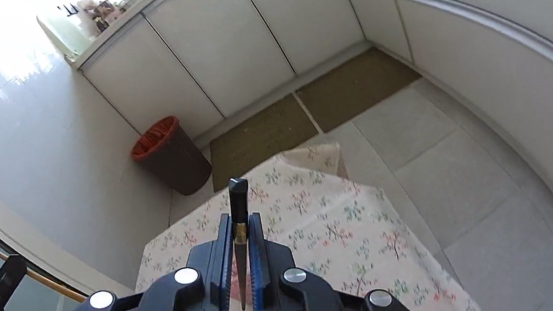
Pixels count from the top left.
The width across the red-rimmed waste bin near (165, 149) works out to 217mm.
